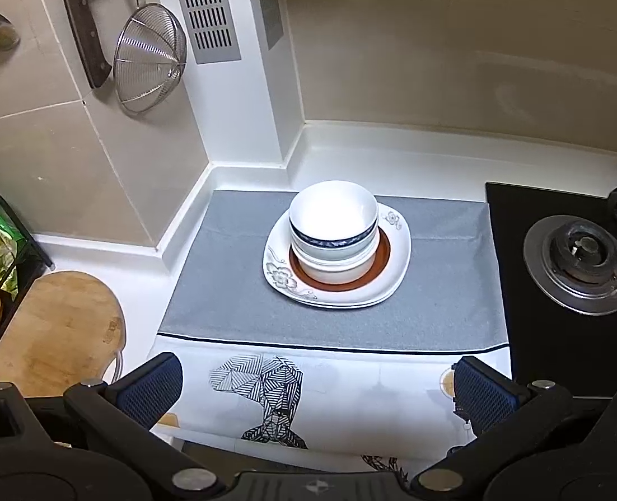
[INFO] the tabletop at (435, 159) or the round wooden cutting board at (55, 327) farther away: The tabletop
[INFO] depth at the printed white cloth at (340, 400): 485 millimetres
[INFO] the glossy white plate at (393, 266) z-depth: 589 millimetres
